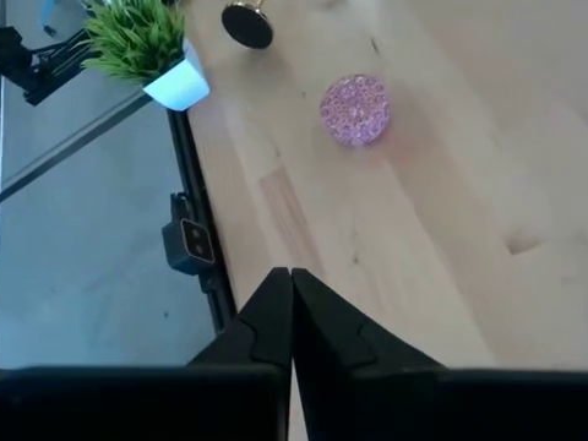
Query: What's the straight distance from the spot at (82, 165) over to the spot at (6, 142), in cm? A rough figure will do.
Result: 81 centimetres.
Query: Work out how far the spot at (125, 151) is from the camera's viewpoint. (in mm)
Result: 1821 millimetres.
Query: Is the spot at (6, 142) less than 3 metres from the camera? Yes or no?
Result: Yes.
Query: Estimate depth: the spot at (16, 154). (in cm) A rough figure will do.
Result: 217 centimetres.
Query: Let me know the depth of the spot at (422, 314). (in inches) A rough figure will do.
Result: 13 inches.
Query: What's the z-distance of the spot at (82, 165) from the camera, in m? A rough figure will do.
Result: 1.91 metres.
